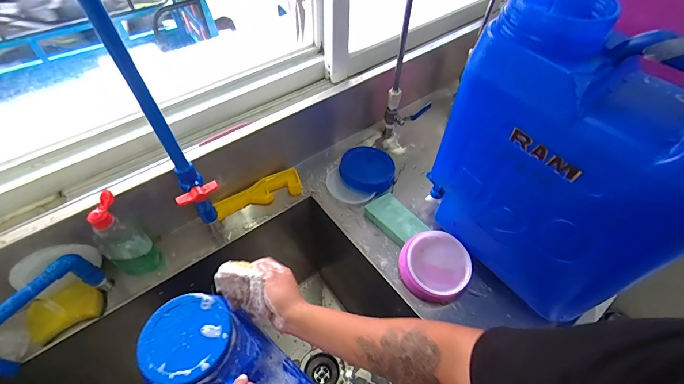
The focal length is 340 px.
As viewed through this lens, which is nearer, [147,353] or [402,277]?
[147,353]

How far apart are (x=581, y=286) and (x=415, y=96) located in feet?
2.125

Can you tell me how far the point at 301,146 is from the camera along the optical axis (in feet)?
2.546

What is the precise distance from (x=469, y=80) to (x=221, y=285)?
45.0 cm

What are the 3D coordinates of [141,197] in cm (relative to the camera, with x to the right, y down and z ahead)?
(-33.4, 0.9, 56.7)

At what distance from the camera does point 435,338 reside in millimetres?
415

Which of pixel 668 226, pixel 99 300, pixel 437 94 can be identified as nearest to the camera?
pixel 668 226

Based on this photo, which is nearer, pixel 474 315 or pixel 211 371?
pixel 211 371

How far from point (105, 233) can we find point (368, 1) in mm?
1076

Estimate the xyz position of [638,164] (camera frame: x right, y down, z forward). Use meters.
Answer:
(0.296, -0.027, 0.339)

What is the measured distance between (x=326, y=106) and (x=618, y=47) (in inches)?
20.72

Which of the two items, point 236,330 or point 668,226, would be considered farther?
point 236,330

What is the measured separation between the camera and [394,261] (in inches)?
24.81

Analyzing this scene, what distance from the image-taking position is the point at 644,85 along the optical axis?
39.1 cm

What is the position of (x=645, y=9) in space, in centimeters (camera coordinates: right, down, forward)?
(35.8, -21.6, 40.2)

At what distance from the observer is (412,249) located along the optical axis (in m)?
0.603

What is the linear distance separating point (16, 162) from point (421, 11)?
1.147 meters

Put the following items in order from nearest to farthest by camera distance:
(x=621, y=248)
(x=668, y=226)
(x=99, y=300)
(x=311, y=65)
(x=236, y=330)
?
(x=668, y=226)
(x=621, y=248)
(x=236, y=330)
(x=99, y=300)
(x=311, y=65)

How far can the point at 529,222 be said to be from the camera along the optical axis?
46.3 centimetres

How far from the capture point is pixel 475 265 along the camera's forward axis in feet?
2.028

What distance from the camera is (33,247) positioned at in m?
0.499

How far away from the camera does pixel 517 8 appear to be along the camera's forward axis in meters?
0.386

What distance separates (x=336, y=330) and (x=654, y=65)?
18.84 inches
